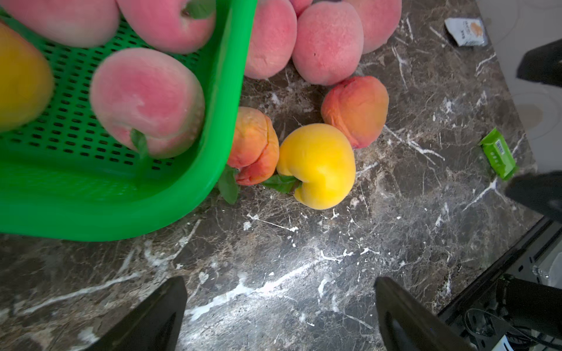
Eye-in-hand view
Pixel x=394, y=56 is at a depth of 33 cm.
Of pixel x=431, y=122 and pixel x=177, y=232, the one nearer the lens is pixel x=177, y=232.
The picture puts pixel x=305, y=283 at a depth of 23 cm.
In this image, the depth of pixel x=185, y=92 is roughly 15 cm.
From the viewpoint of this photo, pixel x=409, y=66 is 33 cm away.
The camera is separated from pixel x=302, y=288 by 23 cm.
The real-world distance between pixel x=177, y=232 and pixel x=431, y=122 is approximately 41 cm.
